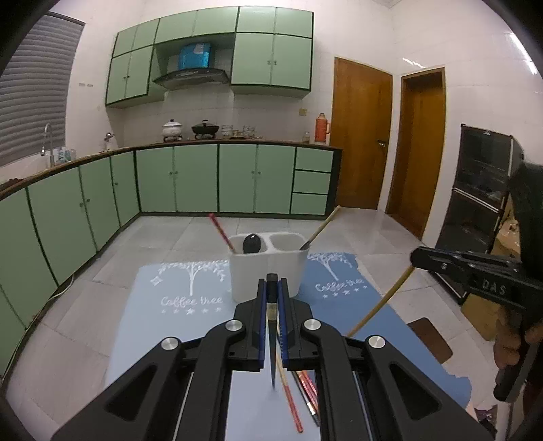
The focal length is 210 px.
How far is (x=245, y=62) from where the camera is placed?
1524 mm

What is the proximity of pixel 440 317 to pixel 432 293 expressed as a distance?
0.26m

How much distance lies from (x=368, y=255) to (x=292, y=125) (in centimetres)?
168.9

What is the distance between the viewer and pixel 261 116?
2173 millimetres

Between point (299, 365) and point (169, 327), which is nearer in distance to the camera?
point (299, 365)

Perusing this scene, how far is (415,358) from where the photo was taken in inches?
10.35

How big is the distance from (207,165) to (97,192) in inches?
42.23

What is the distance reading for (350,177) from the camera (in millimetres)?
2572

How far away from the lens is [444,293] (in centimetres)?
111.1

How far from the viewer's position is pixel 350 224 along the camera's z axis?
2.16m

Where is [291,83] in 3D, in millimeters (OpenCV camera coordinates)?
(197, -1435, 1650)

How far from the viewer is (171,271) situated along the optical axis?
464 mm

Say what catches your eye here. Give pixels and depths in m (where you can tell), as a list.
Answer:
- red chopstick [221,232]
- blue mat [176,305]: 0.373 m
- white two-compartment holder [267,269]
- long pale stick [384,302]
- wooden-handled utensil [321,227]
- dark spoon [252,244]: 0.406 m

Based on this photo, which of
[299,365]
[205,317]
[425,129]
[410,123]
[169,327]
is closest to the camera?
[299,365]

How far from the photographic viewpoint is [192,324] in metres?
0.34

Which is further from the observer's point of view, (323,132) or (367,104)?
(367,104)

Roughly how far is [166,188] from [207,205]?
1.600ft

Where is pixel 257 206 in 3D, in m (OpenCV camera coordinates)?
(-0.139, -0.248, 2.100)
